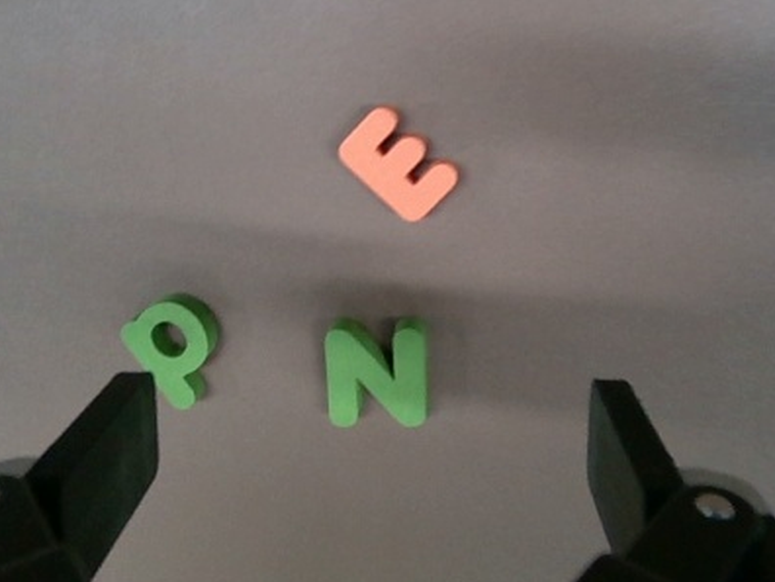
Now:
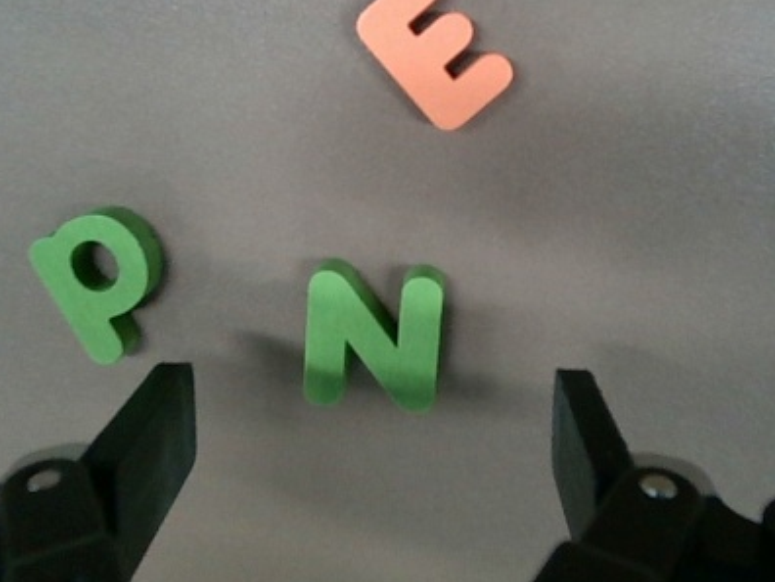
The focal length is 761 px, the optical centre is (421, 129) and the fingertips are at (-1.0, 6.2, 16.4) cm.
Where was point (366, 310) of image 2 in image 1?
[368, 354]
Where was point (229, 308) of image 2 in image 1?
[270, 360]
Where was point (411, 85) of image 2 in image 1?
[383, 191]
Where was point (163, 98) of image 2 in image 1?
[204, 213]
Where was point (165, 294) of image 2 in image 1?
[222, 355]
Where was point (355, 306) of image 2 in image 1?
[360, 352]
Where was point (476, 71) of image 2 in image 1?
[431, 176]
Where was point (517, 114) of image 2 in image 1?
[466, 203]
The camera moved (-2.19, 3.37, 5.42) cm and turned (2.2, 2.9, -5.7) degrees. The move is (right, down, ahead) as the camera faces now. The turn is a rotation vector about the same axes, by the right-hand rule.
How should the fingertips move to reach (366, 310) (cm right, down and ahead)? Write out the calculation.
Match in image 1: (368, 354)
Lens distortion: small
With the camera's turn undone = (368, 354) rotated by (-2.2, -2.9, 5.7) degrees = (304, 379)
Shift in y = 379 − 310 = 69 px
Pixels from centre = 379 − 129 = 250 px
Depth = (focal length × move down − pixels from centre × move ahead) ÷ shift = (761 × 3.37 − 250 × 5.42) ÷ 69 = (2564.57 − 1355) ÷ 69 = 1209.57 ÷ 69 = 17.5 cm
Right of the camera = (x − centre x) × depth ÷ focal length = (366 − 421) × 17.5 ÷ 761 = -1.3 cm
Down from the camera = (y − centre y) × depth ÷ focal length = (310 − 129) × 17.5 ÷ 761 = 4.2 cm
Offset = (right, down, depth) − fingertips = (-1.3, 4.2, 17.5) − (-1.0, 6.2, 16.4) = (-0.3, -2.0, 1.1) cm
If I closed now, would that point be between the fingertips? no
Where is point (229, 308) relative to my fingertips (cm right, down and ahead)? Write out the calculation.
Match in image 1: (270, 360)
Lens distortion: small
With the camera's turn undone = (270, 360) rotated by (-2.2, -2.9, 5.7) degrees = (203, 377)
Shift in y = 377 − 308 = 69 px
Pixels from centre = 377 − 129 = 248 px
Depth = (focal length × move down − pixels from centre × move ahead) ÷ shift = (761 × 3.37 − 248 × 5.42) ÷ 69 = (2564.57 − 1344.16) ÷ 69 = 1220.41 ÷ 69 = 17.7 cm
Right of the camera = (x − centre x) × depth ÷ focal length = (229 − 421) × 17.7 ÷ 761 = -4.5 cm
Down from the camera = (y − centre y) × depth ÷ focal length = (308 − 129) × 17.7 ÷ 761 = 4.2 cm
Offset = (right, down, depth) − fingertips = (-4.5, 4.2, 17.7) − (-1.0, 6.2, 16.4) = (-3.5, -2.0, 1.3) cm
If I closed now, would that point be between the fingertips? no
